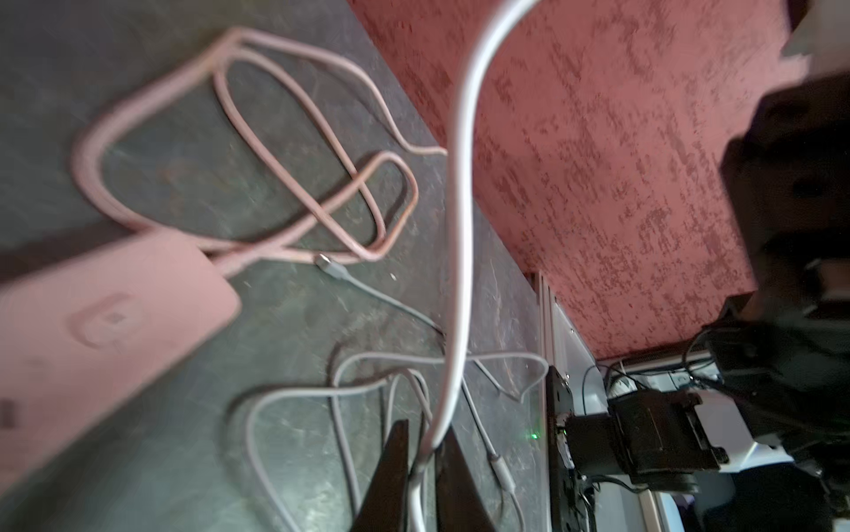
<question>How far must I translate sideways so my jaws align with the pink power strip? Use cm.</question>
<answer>left 10.6 centimeters</answer>
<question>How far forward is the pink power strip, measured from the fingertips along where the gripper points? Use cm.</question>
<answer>approx. 1.8 centimeters</answer>
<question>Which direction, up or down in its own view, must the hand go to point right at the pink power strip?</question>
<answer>up</answer>
